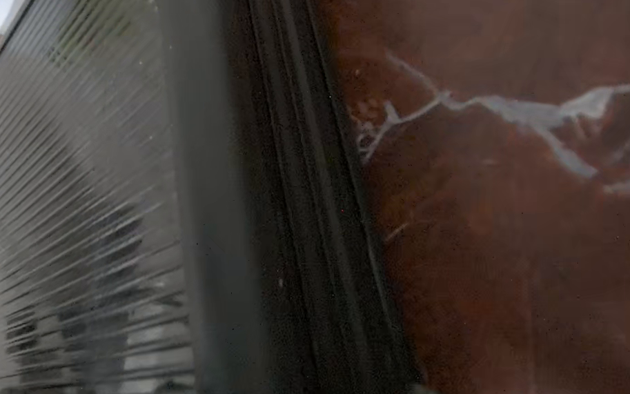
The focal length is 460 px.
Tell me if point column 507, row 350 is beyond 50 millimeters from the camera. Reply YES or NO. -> YES.
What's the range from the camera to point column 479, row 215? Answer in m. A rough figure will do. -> It's about 0.13 meters away.
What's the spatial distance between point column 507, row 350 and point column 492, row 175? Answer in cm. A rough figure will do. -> Best guess: 4 centimeters.
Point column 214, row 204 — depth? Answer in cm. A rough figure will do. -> I'd say 10 centimeters.
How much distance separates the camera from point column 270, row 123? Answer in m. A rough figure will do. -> Depth: 0.11 meters.
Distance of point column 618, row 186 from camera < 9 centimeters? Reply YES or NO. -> NO.
